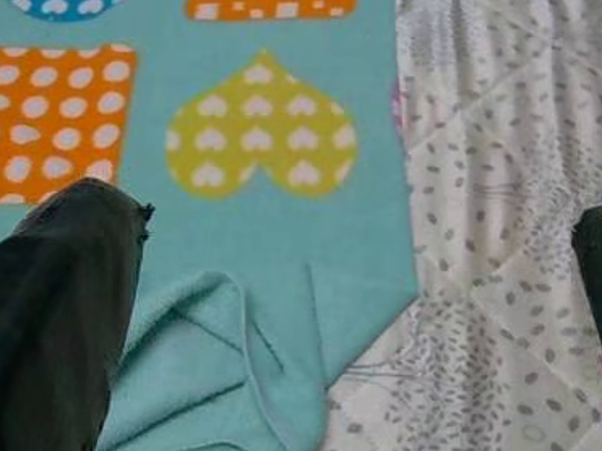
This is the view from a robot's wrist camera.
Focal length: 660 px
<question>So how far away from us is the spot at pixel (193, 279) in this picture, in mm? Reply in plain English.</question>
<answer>The spot at pixel (193, 279) is at a depth of 369 mm.</answer>
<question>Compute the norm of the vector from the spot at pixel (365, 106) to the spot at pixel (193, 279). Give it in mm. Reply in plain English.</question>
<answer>The distance separating the spot at pixel (365, 106) and the spot at pixel (193, 279) is roughly 172 mm.</answer>
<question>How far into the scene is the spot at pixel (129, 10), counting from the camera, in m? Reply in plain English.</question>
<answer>In this image, the depth of the spot at pixel (129, 10) is roughly 0.503 m.</answer>
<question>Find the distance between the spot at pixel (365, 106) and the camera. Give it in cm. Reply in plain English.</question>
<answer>The spot at pixel (365, 106) sits 44.9 cm from the camera.</answer>
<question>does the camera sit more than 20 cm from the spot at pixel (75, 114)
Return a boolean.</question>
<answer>true</answer>
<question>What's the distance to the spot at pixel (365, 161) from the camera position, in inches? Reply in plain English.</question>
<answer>The spot at pixel (365, 161) has a depth from the camera of 16.8 in.</answer>
